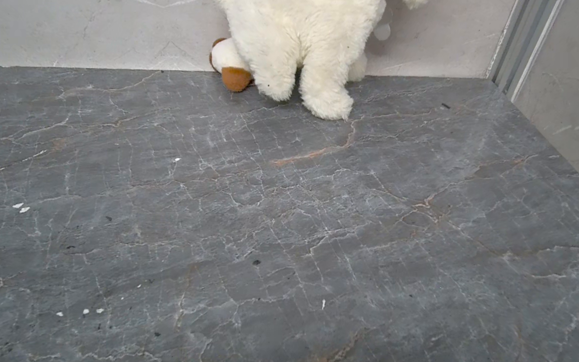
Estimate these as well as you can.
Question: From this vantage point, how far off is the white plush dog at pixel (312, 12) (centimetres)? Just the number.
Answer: 30

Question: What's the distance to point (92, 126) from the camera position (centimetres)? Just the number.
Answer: 33

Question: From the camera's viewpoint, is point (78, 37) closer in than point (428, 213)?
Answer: No.

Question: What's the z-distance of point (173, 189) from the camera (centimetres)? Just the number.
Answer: 27

